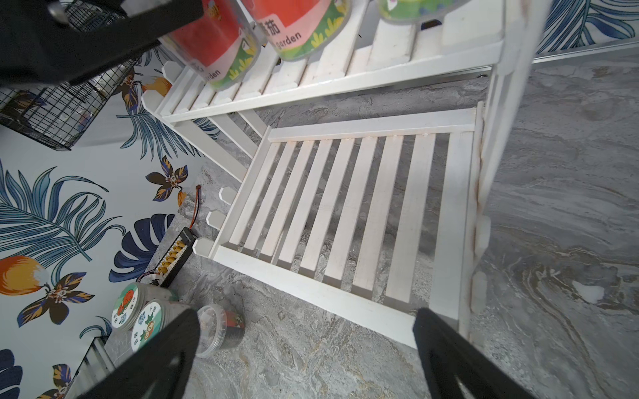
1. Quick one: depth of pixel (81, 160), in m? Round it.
0.53 metres
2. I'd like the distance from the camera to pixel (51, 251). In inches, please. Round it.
20 inches
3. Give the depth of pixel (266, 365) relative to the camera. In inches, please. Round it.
14 inches
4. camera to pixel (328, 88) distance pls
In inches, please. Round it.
5 inches
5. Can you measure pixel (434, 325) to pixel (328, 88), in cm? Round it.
12 centimetres
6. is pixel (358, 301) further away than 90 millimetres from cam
Yes
